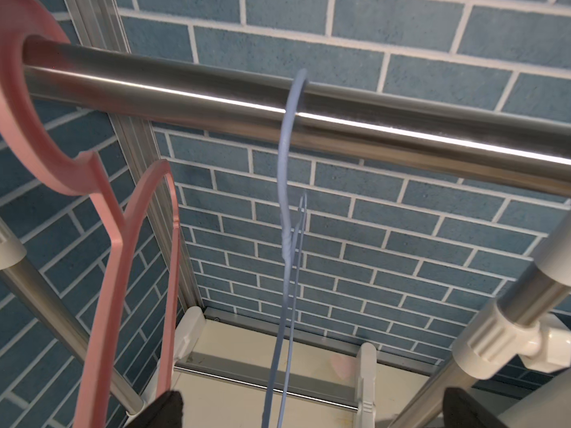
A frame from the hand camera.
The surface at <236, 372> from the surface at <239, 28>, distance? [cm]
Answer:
51.3 cm
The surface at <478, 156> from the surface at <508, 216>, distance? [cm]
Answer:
32.5 cm
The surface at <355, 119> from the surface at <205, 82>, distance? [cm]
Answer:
6.0 cm
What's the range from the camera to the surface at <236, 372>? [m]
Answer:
0.511 m
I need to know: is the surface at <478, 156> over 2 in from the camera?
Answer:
yes
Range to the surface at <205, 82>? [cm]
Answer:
11.4 cm
